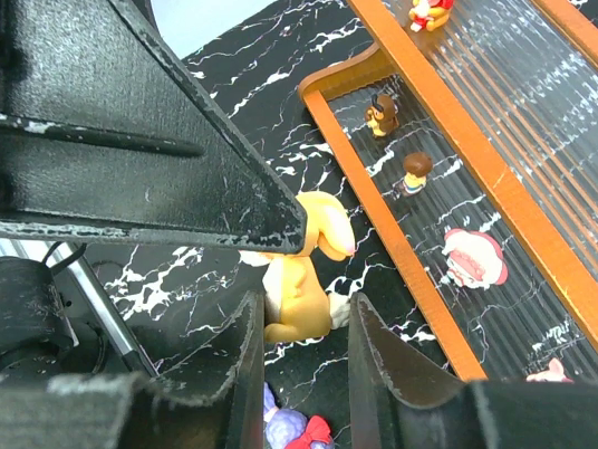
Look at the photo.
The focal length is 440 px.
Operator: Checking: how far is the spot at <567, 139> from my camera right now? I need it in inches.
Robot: Somewhere near 18.0 inches.
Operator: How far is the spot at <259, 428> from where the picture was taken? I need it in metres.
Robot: That's 0.090 metres.
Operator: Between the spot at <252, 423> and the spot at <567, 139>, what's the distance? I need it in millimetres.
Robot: Approximately 493 millimetres.
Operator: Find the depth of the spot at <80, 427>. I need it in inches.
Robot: I'd say 1.2 inches.
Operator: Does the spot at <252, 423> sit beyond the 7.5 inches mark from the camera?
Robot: no
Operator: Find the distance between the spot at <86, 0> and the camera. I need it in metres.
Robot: The spot at <86, 0> sits about 0.100 metres away.
